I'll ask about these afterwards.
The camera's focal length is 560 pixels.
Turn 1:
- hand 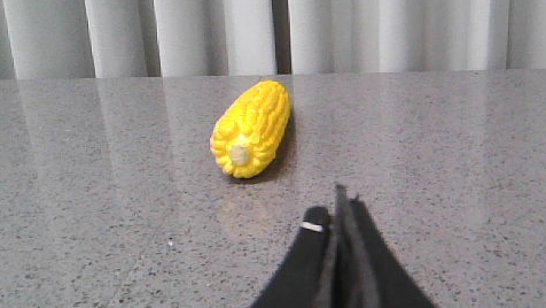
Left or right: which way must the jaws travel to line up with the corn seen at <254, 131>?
My answer: left.
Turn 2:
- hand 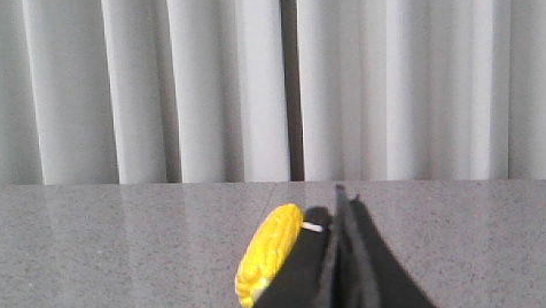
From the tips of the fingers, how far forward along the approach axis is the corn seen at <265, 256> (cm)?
The corn seen at <265, 256> is 29.6 cm ahead.
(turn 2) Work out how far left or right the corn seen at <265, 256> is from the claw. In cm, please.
Just about 5.7 cm to the left.
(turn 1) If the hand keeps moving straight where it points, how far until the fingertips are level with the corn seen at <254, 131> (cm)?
That'd be 28.0 cm.
